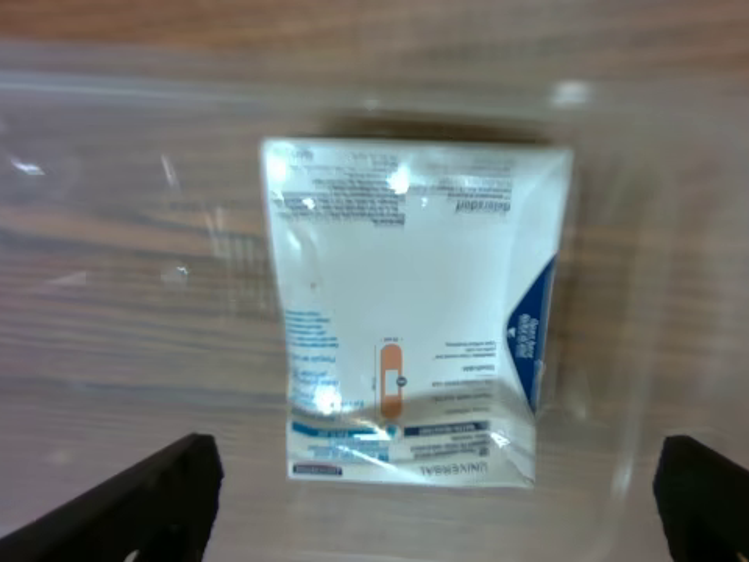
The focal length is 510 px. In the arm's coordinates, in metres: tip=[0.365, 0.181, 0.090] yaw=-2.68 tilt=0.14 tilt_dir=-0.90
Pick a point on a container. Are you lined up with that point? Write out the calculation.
Container: at (111, 341)
Spot straight below the gripper: (439, 295)
Error right in the image ≈ -0.131 m
Error up in the image ≈ -0.023 m
Image right, in the arm's axes = (cos(yaw), sin(yaw)) = (cos(-2.68), sin(-2.68)) = (-0.895, -0.445)
Image up, in the arm's axes = (-sin(yaw), cos(yaw)) = (0.445, -0.895)
Move = error right · image right + error up · image up = -0.131 · (-0.895, -0.445) + (-0.023) · (0.445, -0.895) = (0.107, 0.079) m
Goal = tip + move = (0.365, 0.181) + (0.107, 0.079) = (0.472, 0.260) m
Distance to move = √(0.107² + 0.079²) = 0.133 m
Lined up (within 0.02 m)? 0.133 ≥ 0.02, so no
